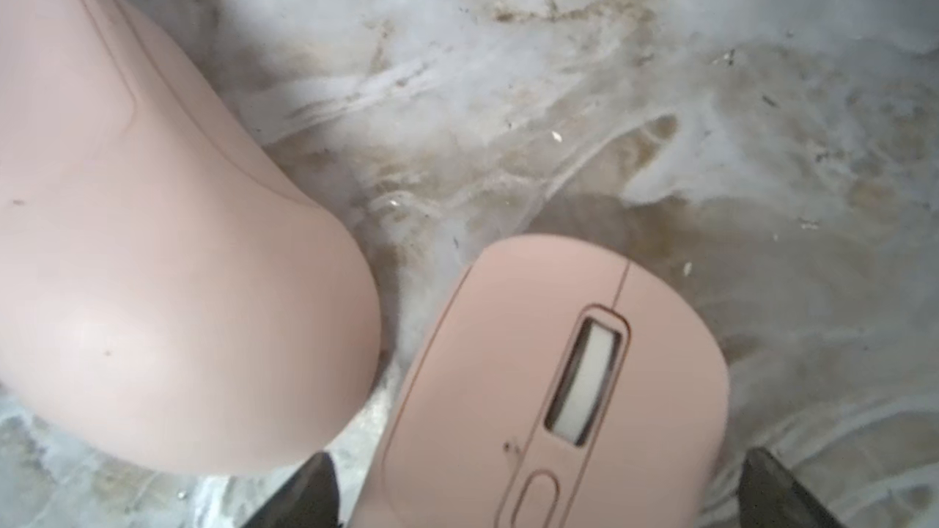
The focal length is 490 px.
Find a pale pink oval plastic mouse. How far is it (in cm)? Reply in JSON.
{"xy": [531, 499], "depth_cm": 8.0}
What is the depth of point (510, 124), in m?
0.112
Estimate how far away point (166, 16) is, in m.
0.116
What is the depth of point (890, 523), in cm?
10.9
